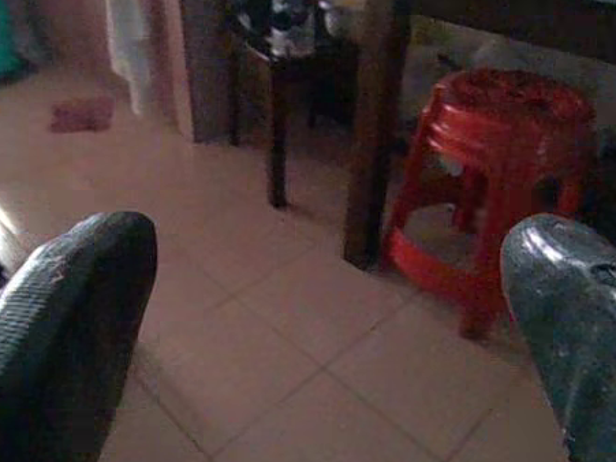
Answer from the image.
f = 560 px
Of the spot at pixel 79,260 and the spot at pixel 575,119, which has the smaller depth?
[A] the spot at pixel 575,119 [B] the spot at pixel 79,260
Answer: B
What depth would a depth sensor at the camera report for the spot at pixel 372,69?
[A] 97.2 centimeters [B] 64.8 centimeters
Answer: A
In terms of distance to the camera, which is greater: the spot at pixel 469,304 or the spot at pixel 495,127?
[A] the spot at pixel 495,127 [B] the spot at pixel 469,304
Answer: B
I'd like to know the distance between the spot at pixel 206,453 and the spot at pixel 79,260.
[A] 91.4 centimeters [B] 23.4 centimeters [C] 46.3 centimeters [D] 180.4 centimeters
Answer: A
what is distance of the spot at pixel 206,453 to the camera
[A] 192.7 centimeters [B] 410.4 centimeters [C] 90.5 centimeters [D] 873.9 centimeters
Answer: C
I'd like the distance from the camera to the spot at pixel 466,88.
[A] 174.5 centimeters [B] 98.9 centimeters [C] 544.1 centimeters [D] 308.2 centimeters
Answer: B
